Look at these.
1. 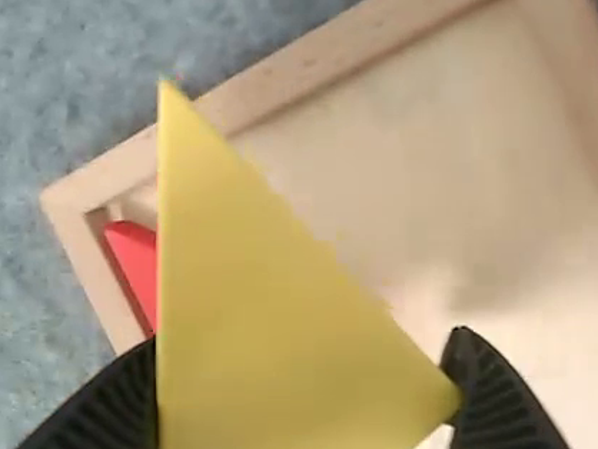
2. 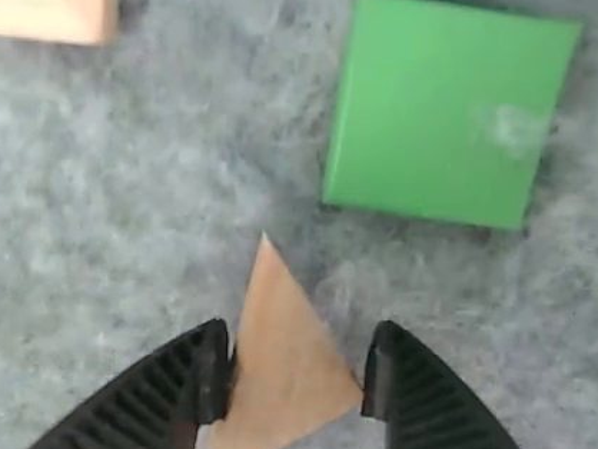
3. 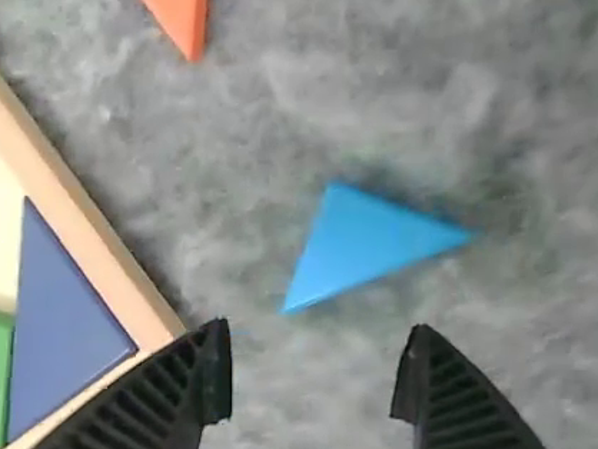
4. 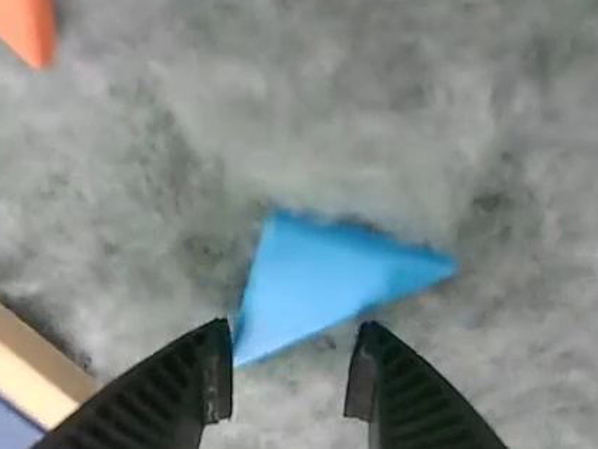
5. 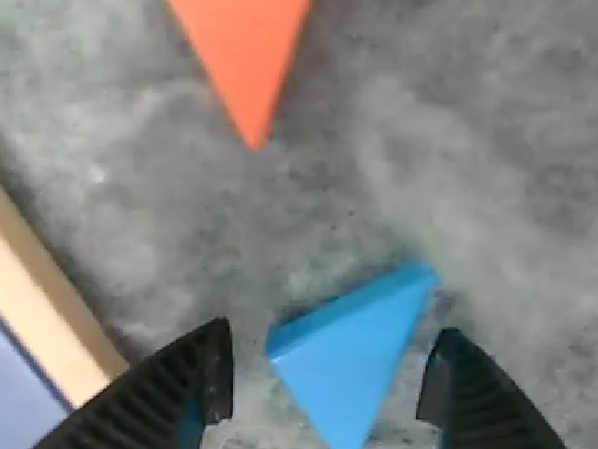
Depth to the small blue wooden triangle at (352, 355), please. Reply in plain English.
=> Depth: 4.6 inches.
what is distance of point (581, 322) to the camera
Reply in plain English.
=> Point (581, 322) sits about 4.9 inches away.
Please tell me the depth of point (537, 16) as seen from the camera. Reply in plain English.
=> Somewhere near 4.0 inches.
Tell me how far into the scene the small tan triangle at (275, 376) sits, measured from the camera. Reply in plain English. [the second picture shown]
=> Roughly 4.7 inches from the viewpoint.
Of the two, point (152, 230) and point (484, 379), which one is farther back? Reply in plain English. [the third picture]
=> Point (152, 230) is deeper.
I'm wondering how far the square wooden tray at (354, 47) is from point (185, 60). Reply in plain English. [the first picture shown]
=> Somewhere around 1.6 inches.
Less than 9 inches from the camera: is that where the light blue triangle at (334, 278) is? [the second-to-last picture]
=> Yes
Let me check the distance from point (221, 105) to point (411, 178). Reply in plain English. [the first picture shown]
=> About 1.7 inches.
